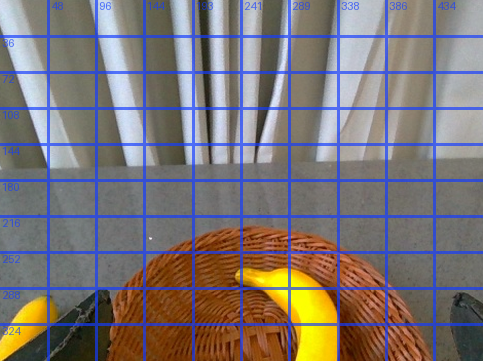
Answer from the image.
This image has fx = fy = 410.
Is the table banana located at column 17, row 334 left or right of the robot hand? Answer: It's left for the table banana located at column 17, row 334.
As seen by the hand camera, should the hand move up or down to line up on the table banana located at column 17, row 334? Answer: Go down.
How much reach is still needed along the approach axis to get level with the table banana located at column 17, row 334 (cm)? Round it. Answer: Approximately 16 cm.
